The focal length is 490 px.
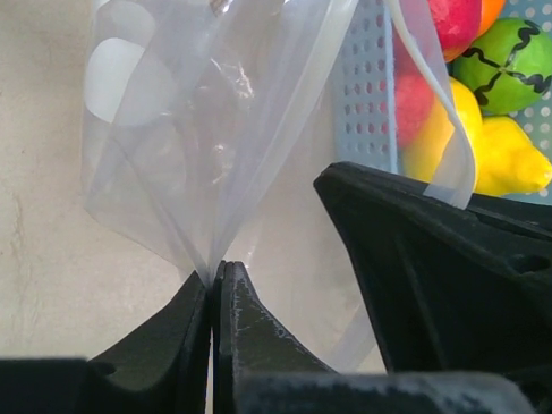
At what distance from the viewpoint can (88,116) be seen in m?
0.313

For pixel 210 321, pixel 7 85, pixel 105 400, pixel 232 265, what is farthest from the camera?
pixel 7 85

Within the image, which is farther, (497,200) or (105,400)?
(497,200)

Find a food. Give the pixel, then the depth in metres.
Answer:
(498,65), 0.398 metres

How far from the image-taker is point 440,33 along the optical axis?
323 millimetres

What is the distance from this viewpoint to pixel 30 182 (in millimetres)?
311

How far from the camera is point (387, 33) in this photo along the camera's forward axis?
1.058ft

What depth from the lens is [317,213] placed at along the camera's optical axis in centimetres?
41.9

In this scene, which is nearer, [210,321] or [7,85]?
[210,321]

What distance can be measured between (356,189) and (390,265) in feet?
0.091

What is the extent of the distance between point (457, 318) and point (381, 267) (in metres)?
0.031

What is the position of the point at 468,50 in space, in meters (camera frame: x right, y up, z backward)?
(0.162, 0.133, -0.415)

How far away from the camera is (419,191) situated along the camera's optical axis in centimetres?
16.1

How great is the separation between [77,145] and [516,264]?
0.283 m

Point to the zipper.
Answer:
(332, 48)

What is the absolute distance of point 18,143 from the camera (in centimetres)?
30.5

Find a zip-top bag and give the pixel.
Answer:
[158, 116]

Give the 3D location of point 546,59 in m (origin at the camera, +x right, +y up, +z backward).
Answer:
(0.219, 0.120, -0.401)

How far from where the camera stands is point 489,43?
1.324ft

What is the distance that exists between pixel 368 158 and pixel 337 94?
0.066 m
